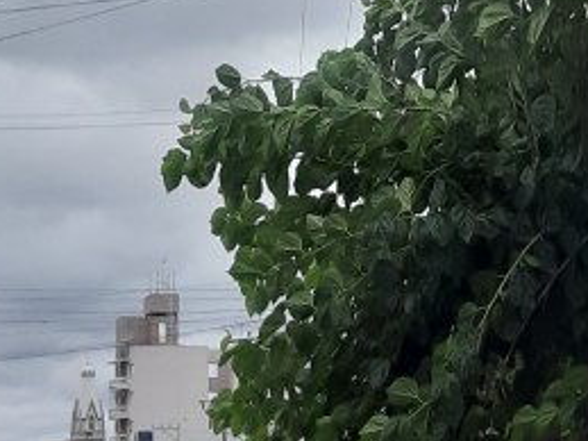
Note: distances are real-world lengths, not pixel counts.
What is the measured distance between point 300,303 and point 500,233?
111cm

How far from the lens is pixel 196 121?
32.9ft

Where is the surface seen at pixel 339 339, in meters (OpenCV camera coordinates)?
(0.23, 0.60, 9.81)

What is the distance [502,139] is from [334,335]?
1.29 m

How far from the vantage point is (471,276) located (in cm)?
924

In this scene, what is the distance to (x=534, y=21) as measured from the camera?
8.33 meters

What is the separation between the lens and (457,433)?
30.3ft

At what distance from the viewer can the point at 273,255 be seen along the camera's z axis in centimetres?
999

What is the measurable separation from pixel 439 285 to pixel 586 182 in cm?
88

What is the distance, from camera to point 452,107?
9569mm

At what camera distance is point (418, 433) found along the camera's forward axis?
886cm

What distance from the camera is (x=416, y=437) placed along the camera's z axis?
8918mm

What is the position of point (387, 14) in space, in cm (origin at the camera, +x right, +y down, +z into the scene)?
(52, -116, 1101)

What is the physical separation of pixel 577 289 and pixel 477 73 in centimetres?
119

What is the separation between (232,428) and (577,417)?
2.41 metres

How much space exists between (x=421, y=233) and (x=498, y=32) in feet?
3.35

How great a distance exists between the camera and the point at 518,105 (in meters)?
9.42

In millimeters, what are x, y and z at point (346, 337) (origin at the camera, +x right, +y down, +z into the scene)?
(264, 592, 9893)
